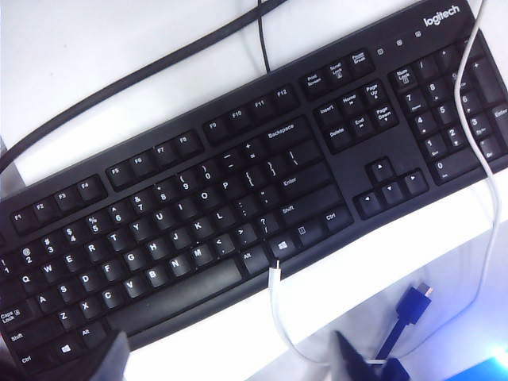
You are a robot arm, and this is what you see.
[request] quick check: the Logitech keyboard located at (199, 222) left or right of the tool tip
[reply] left
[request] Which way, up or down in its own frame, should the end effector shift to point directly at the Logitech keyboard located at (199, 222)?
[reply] down
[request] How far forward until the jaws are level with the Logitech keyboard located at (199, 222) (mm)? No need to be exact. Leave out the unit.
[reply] 169
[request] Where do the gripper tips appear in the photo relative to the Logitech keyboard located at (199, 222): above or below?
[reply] below
